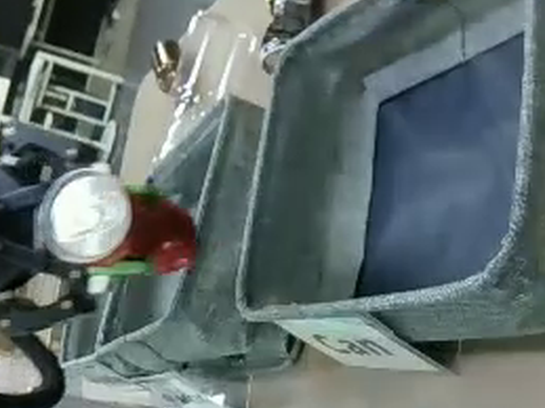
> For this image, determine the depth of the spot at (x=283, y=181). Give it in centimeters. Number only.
59.0
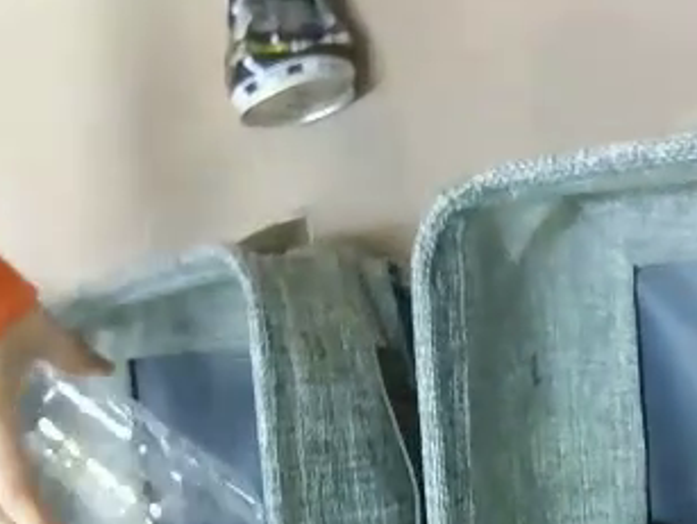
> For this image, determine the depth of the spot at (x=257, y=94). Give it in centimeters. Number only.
35.0
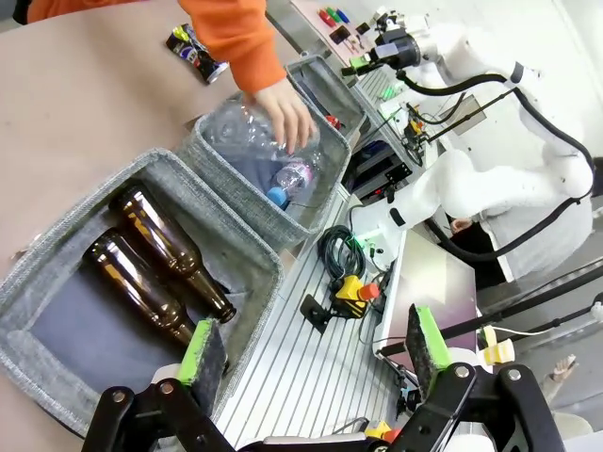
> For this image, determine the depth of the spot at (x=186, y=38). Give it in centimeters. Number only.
53.3
